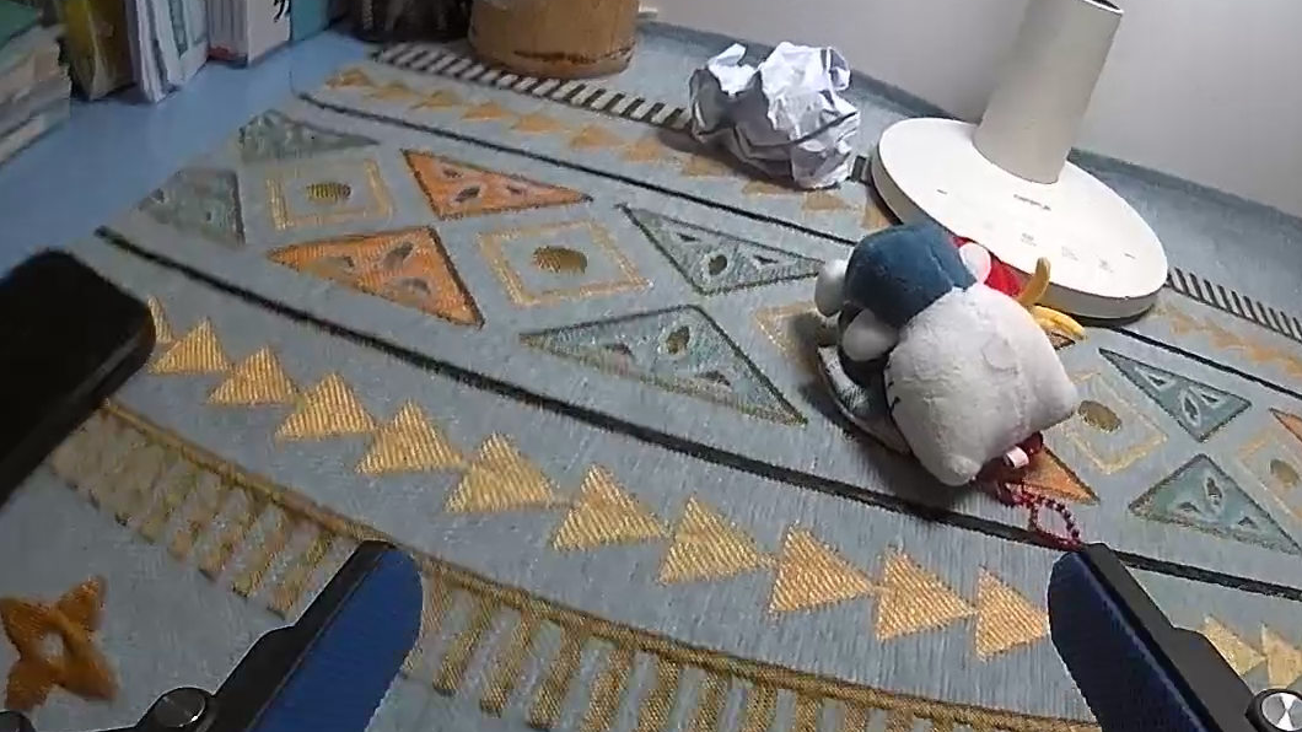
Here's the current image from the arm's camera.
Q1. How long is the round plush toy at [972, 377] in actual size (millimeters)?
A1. 75 millimeters

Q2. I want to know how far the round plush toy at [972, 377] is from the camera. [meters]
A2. 0.193 meters

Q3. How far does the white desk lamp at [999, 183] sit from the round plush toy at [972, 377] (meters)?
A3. 0.188 meters

